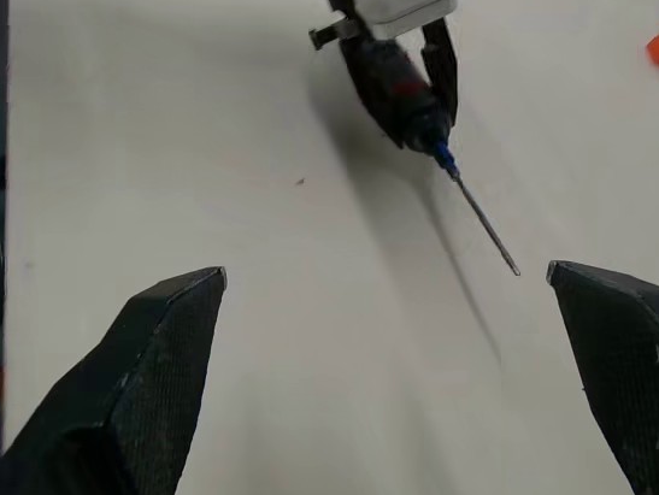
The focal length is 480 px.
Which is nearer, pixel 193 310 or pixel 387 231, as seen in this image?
pixel 193 310

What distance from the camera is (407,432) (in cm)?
25.6

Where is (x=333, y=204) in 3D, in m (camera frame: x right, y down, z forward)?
(0.003, -0.029, 0.321)

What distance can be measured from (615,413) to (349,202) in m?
0.26

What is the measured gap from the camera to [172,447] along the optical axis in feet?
0.24

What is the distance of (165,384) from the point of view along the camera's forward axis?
7.1cm

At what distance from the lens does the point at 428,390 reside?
0.27m

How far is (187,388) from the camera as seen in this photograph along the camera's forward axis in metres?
0.08

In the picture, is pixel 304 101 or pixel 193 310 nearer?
pixel 193 310

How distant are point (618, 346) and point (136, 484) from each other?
0.07 m

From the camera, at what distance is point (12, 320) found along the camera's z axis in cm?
24.5

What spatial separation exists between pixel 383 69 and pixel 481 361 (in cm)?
18.8

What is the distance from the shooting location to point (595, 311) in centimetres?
8.3

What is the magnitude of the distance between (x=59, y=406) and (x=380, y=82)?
0.886 feet

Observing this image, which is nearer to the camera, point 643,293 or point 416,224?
point 643,293

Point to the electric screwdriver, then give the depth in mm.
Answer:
(398, 92), 289 mm

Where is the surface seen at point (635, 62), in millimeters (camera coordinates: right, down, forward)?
(347, -210, 520)

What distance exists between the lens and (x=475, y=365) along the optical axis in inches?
11.06
